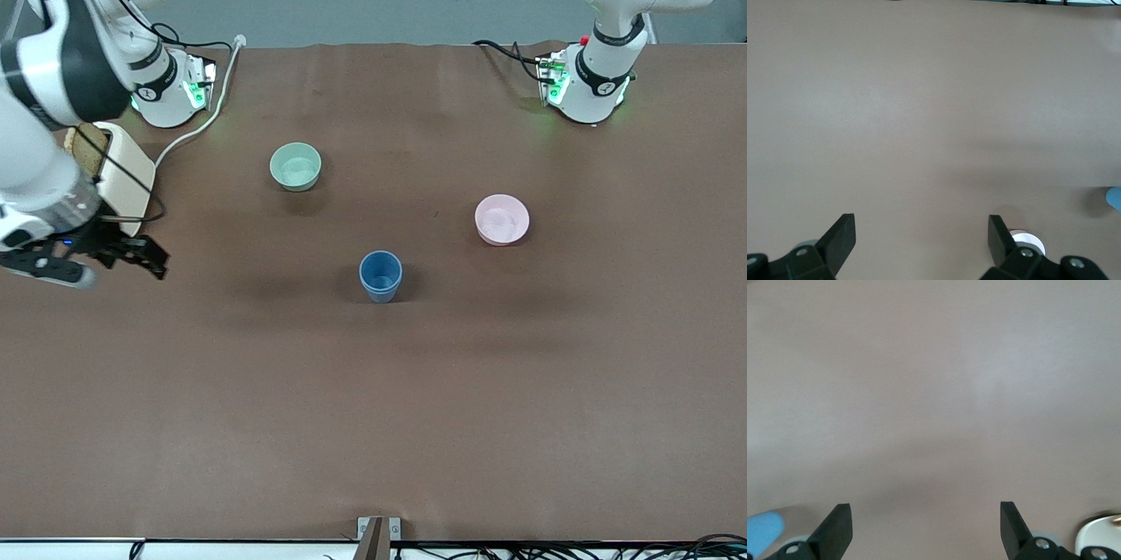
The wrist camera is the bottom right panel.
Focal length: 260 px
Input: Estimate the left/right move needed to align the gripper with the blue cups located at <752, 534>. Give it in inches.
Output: 12.2 in left
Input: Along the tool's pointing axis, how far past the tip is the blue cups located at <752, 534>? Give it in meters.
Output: 0.259 m
